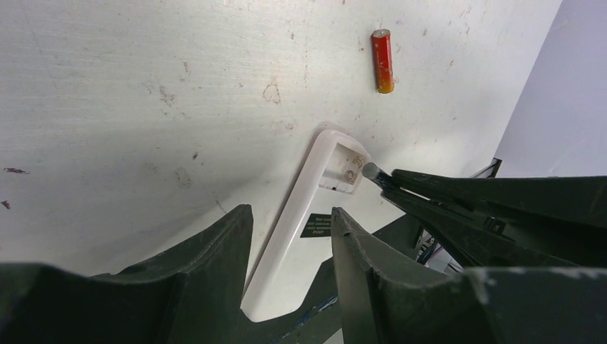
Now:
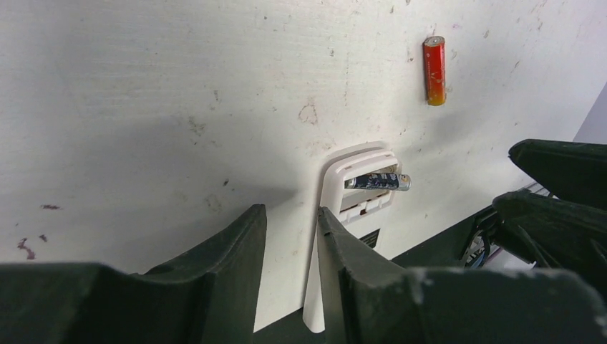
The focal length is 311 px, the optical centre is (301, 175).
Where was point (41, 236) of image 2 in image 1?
[4, 203]
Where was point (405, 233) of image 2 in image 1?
[364, 219]
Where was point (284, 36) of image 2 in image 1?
[248, 15]
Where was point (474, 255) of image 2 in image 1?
[426, 244]
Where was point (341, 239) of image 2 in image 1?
on the gripper
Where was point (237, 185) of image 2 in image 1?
[205, 159]
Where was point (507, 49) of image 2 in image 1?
[442, 48]
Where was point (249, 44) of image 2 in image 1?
[216, 20]
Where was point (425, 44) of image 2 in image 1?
[373, 35]
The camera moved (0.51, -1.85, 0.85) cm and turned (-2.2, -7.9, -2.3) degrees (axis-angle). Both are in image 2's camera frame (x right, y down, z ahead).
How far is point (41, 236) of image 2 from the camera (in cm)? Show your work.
Same point in image 1: (4, 203)
Lens distortion: small
With the camera's turn undone = (4, 203) rotated by (2.2, 7.9, 2.3) degrees = (77, 179)
Shift in y = 179 - 236 = -57 px
Pixels from centre = 179 - 175 = 4 px
Depth = (focal length · move down - pixels from centre · move ahead) / shift = (311 · (-1.85) - 4 · 0.85) / (-57) = (-575.35 - 3.4) / (-57) = -578.75 / (-57) = 10.2 cm
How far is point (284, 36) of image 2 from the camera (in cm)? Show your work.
Same point in image 1: (248, 15)
Lens distortion: small
With the camera's turn undone = (248, 15) rotated by (2.2, 7.9, 2.3) degrees = (297, 1)
Shift in y = 1 - 36 = -35 px
Pixels from centre = 1 - 175 = -174 px
Depth = (focal length · move down - pixels from centre · move ahead) / shift = (311 · (-1.85) - (-174) · 0.85) / (-35) = (-575.35 - (-147.9)) / (-35) = -427.45 / (-35) = 12.2 cm
